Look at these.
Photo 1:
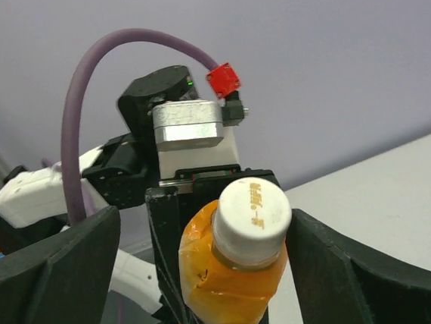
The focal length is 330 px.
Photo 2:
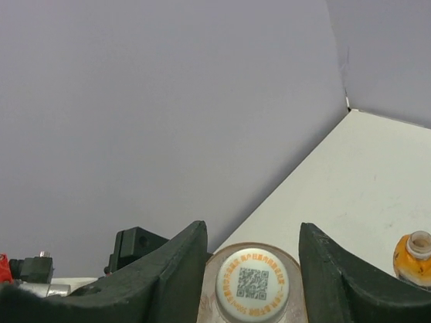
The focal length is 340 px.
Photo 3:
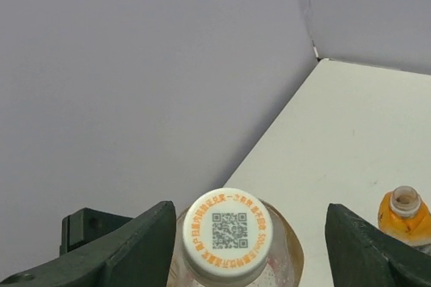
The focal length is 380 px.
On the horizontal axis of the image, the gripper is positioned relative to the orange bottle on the left.
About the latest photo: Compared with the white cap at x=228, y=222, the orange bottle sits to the right in the photo.
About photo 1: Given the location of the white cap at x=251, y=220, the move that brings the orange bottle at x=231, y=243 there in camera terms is 0.8 cm to the right, 0.9 cm up and 0.3 cm back.
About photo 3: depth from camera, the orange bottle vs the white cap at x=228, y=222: farther
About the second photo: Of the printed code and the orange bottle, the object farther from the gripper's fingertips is the orange bottle.
